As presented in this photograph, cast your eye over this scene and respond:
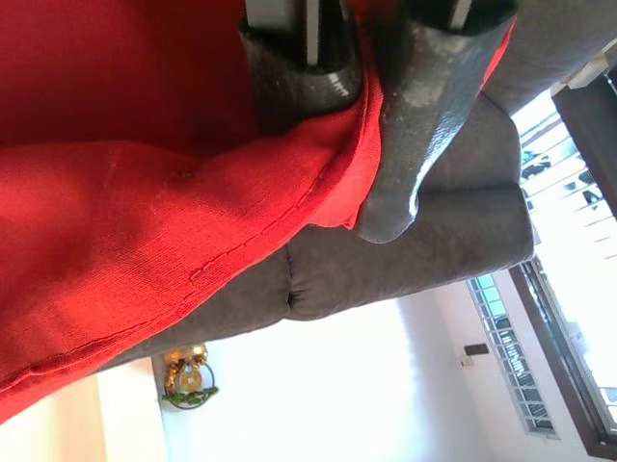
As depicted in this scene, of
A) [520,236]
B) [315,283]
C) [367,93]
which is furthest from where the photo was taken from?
[520,236]

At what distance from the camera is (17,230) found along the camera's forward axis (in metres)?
0.074

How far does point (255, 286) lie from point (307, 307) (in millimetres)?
121

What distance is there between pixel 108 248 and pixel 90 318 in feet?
0.043

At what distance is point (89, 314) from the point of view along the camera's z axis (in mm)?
67

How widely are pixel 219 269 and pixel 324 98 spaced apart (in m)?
0.031

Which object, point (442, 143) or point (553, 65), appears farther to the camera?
point (553, 65)

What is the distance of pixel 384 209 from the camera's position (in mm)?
74

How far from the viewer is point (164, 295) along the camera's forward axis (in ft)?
0.208

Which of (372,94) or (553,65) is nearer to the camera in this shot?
(372,94)

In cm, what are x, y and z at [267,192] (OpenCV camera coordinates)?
(-0.7, -0.6, 5.8)

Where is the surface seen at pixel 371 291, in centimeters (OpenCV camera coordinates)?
(12.4, 11.7, 78.2)

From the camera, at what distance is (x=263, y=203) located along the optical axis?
0.058 metres

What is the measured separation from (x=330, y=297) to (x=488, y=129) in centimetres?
54.8

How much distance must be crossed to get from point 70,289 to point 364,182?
0.181 ft

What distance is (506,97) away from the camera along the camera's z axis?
0.916m

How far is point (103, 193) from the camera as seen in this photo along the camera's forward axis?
0.226 ft

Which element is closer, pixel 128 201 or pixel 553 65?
pixel 128 201

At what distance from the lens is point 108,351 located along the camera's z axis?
0.068 m

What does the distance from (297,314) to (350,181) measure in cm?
72.4

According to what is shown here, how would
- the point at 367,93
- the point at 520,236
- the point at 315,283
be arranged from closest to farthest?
the point at 367,93 < the point at 315,283 < the point at 520,236

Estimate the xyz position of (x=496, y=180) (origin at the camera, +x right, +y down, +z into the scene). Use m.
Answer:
(0.449, -0.131, 0.919)

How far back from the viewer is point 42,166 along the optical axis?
7.5 centimetres
